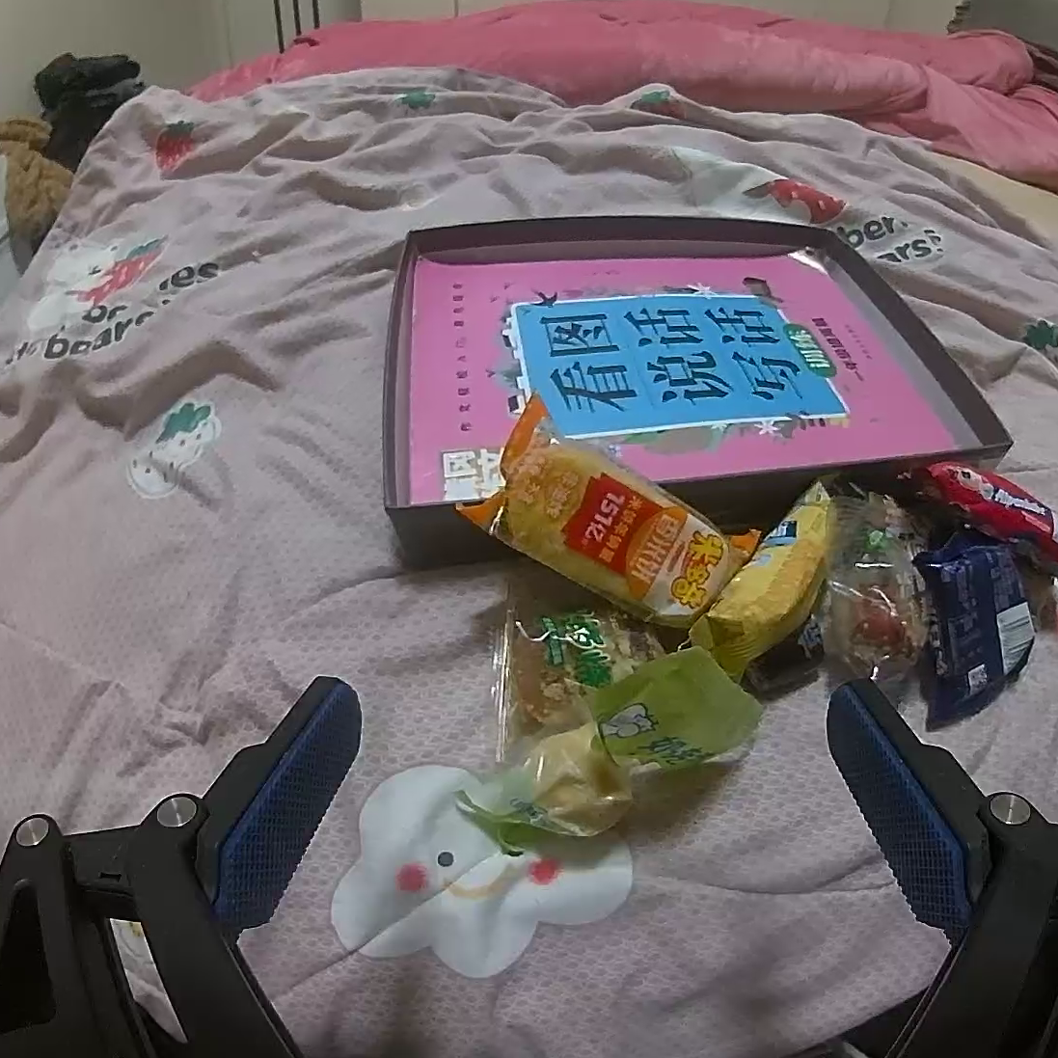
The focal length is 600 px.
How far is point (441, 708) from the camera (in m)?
0.19
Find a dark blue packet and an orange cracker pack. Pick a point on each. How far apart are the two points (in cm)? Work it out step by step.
Dark blue packet: pixel (984, 629), depth ≈ 19.4 cm
Orange cracker pack: pixel (576, 511), depth ≈ 18.7 cm
Gap across the image ≈ 16.3 cm
Depth gap = 19.4 − 18.7 = 0.7 cm
Distance = √(gap across the image² + depth gap²) = √(16.3² + 0.7²) = 16.3 cm
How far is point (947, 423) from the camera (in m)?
0.30
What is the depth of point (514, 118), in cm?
54.1
